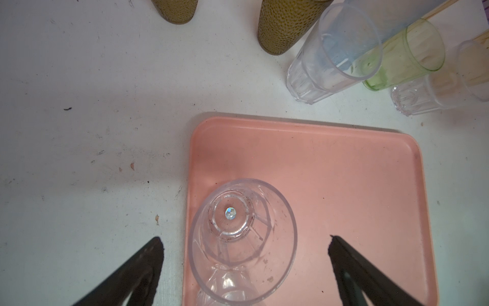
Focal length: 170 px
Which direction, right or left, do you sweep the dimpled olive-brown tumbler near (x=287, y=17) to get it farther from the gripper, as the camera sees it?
Right.
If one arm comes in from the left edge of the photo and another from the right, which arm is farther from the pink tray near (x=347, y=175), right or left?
Left.
